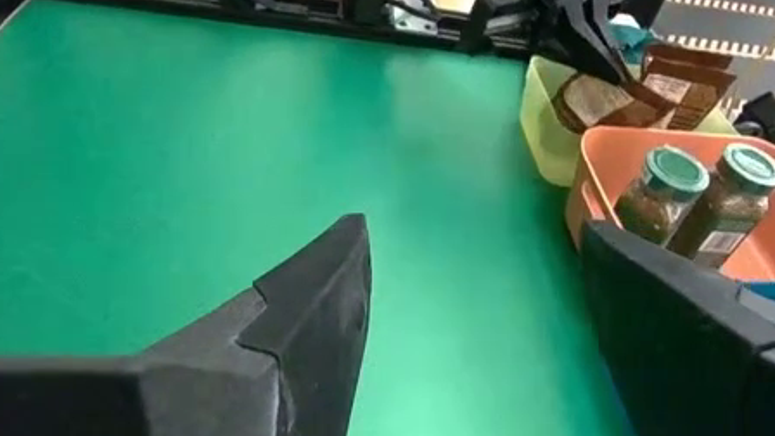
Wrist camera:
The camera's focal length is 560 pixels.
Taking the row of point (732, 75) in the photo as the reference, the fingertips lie below it.
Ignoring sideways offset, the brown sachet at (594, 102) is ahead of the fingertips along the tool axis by 38 centimeters.
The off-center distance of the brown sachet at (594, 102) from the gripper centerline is 14 centimeters to the right.
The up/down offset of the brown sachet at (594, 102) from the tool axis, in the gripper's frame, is 8 centimeters down.
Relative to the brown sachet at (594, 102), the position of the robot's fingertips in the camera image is lower.
